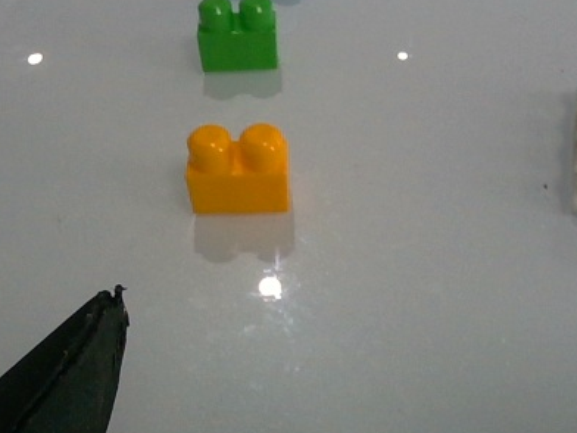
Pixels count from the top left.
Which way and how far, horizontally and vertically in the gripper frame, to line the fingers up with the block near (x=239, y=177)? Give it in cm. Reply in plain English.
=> To line the gripper up with the block near (x=239, y=177) in its own frame, it should move 4.2 cm left and 12.1 cm down.
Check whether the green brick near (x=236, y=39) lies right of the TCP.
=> No.
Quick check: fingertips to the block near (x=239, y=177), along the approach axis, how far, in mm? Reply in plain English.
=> In the gripper's forward direction, the gap from the tips to the block near (x=239, y=177) measures 228 mm.
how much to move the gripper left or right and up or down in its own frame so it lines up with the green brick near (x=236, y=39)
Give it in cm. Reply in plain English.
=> Aligning the claw with the green brick near (x=236, y=39) in the gripper's frame takes 5.4 cm left and 8.4 cm down.
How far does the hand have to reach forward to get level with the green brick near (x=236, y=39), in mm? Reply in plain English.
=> Moving straight along its axis, the tool tip reaches the level of the green brick near (x=236, y=39) after 377 mm.
